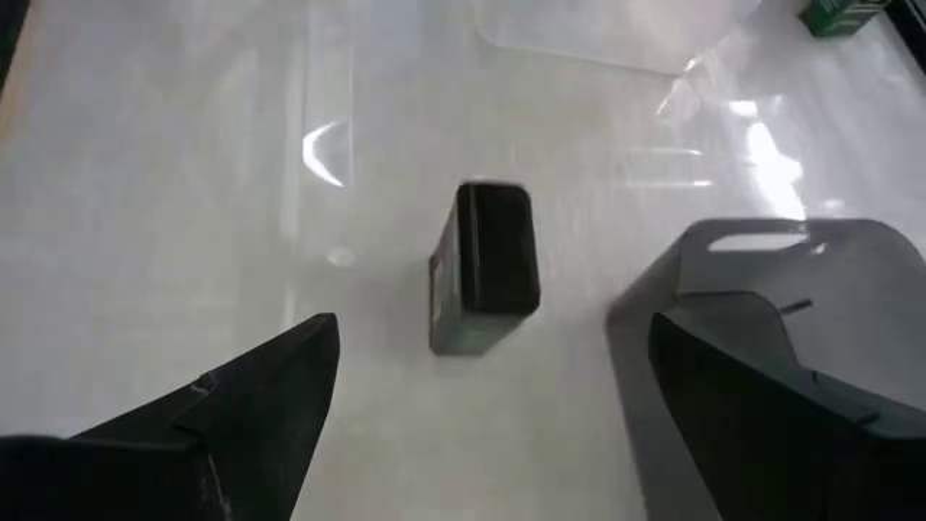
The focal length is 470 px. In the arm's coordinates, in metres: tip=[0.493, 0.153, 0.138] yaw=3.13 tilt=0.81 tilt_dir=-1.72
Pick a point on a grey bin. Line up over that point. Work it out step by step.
Grey bin: at (812, 301)
Where the gripper would land: (437, 416)
Gap right in the picture: about 0.217 m
Gap up in the picture: about 0.067 m
Picture right, in the arm's axes = (cos(yaw), sin(yaw)) = (cos(3.13), sin(3.13)) = (-1.000, 0.012)
Picture up, in the arm's axes = (-sin(yaw), cos(yaw)) = (-0.012, -1.000)
Move = gap right * picture right + gap up * picture up = 0.217 * (-1.000, 0.012) + 0.067 * (-0.012, -1.000) = (-0.218, -0.064) m
Goal = tip + move = (0.493, 0.153) + (-0.218, -0.064) = (0.275, 0.089) m
Length of the move = sqrt((-0.218)^2 + (-0.064)^2) = 0.227 m
Lined up already (within 0.02 m)? 0.227 >= 0.02, so no
